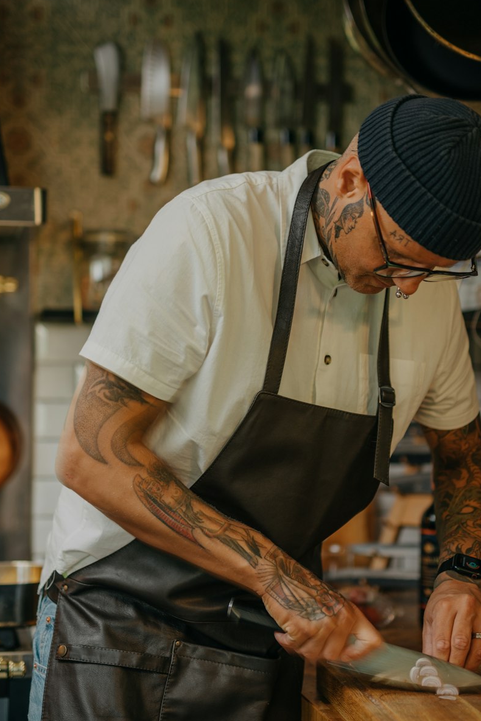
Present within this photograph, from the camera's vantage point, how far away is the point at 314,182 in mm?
1471

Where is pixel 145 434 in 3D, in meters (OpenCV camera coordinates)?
(-0.15, 0.12, 1.44)

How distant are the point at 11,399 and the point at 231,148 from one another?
1092mm

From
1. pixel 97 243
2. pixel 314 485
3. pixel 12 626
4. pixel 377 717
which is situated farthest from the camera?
pixel 97 243

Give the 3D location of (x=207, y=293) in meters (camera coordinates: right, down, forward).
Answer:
(-0.05, -0.10, 1.34)

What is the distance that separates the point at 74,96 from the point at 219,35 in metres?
0.53

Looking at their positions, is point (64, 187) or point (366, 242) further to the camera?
point (64, 187)

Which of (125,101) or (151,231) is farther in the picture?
(125,101)

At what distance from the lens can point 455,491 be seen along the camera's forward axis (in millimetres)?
1723

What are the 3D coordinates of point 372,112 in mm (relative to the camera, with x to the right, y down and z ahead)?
(189, -354, 1299)

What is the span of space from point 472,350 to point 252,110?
1072 mm

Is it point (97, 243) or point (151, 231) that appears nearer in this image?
point (151, 231)

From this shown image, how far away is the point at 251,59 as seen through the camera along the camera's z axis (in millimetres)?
3029

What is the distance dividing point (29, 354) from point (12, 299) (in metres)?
0.18

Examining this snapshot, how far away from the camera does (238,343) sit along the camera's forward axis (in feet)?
4.61

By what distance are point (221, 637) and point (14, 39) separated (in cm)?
220

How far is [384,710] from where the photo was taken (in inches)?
50.6

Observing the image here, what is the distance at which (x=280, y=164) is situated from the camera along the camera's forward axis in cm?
312

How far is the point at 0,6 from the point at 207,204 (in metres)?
1.92

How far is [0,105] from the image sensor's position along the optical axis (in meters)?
2.94

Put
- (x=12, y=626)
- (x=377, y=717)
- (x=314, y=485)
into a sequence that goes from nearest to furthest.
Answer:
(x=377, y=717) → (x=314, y=485) → (x=12, y=626)

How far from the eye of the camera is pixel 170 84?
119 inches

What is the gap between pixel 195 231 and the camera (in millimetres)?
1356
